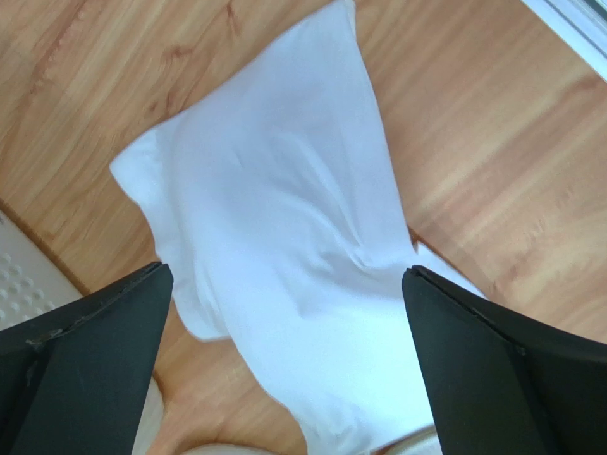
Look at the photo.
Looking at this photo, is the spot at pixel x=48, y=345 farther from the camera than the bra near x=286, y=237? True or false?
false
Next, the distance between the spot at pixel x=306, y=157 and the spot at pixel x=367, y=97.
1.9 inches
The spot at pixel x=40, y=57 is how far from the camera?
10.0 inches
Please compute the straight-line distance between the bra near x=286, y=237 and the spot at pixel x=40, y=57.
7.8 inches
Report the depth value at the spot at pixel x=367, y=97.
9.0 inches
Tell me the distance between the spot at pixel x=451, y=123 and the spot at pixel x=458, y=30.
1.9 inches
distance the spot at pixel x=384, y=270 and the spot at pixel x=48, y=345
7.8 inches
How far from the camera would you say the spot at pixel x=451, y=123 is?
9.2 inches
